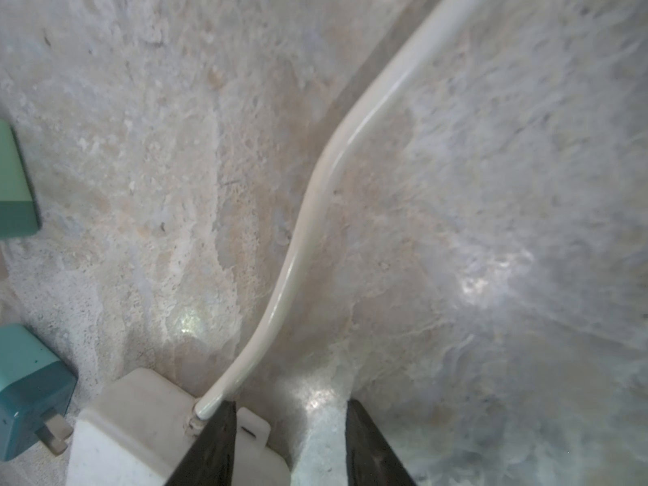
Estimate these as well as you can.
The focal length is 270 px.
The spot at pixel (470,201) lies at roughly 3.1 inches from the camera.
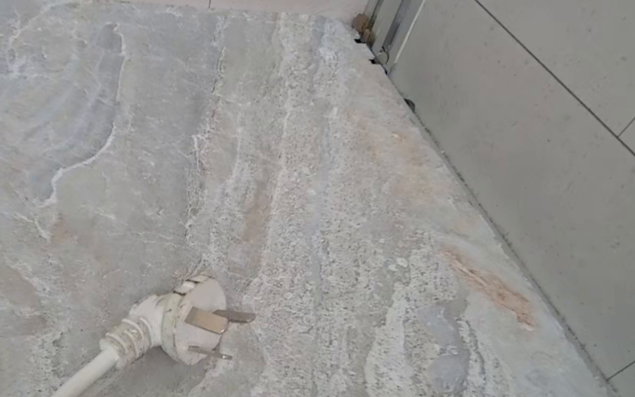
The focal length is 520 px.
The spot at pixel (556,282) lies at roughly 14.7 inches from the camera.
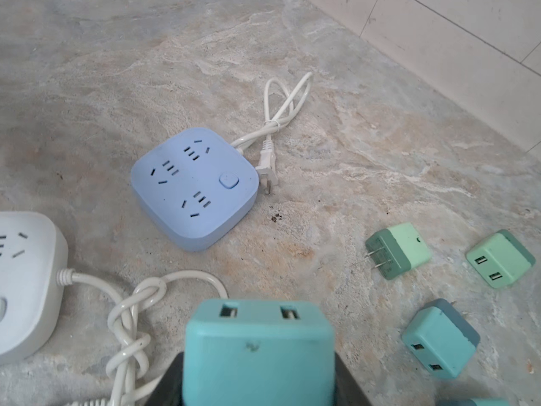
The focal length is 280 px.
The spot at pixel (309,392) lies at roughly 2.8 inches from the camera.
